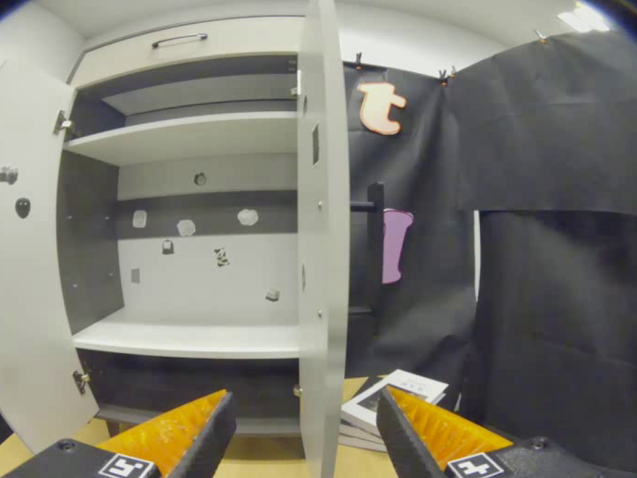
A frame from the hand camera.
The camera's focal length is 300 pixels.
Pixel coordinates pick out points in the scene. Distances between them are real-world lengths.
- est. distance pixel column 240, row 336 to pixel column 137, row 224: 44.8 centimeters.
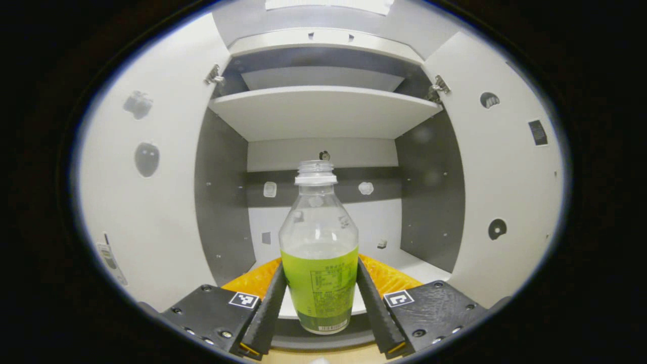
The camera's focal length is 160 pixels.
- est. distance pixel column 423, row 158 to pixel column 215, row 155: 46.6 centimeters.
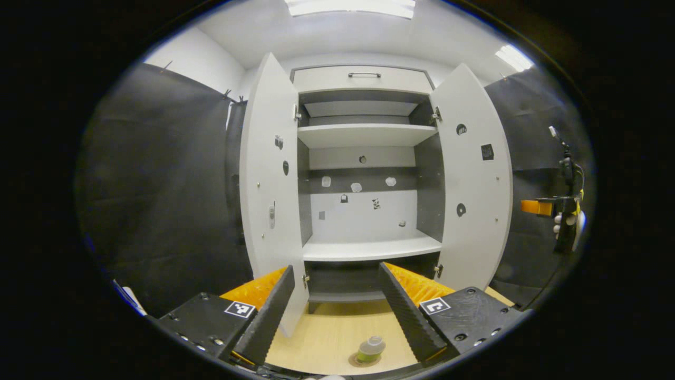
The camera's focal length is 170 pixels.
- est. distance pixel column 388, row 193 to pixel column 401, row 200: 6.7 centimeters.
